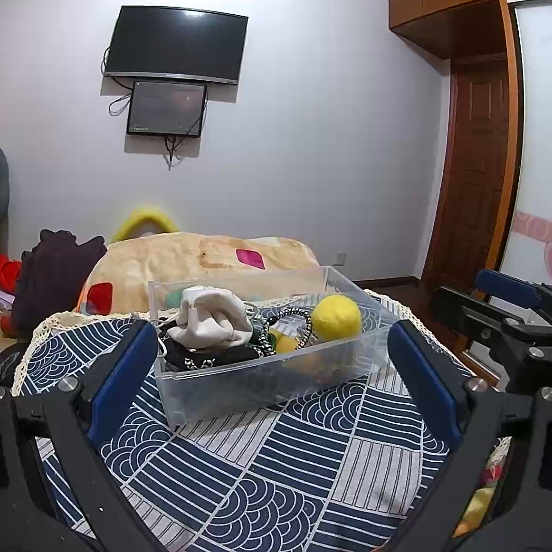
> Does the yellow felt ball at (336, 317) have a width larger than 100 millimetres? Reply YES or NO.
NO
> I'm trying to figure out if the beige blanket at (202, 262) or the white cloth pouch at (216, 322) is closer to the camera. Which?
The white cloth pouch
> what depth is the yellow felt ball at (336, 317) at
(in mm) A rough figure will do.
Approx. 266 millimetres
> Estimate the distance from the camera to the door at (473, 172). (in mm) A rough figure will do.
Approx. 1796 millimetres
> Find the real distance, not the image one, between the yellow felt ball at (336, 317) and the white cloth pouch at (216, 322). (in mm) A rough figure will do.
Approx. 111 millimetres
